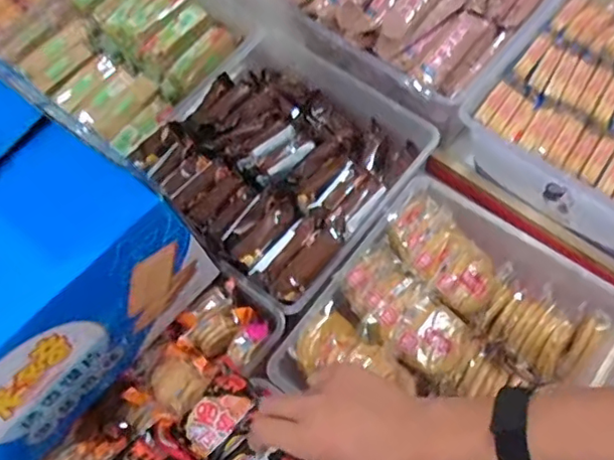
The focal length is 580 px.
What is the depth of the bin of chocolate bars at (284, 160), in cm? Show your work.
Opposite edges: (361, 82), (215, 258)
Real size: about 27.9 cm
Size in the image = sqrt((361 - 215)^2 + (258 - 82)^2) = 229 px
Depth = focal length * real size / size in the image = 580 * 27.9 / 229 = 70.7 cm
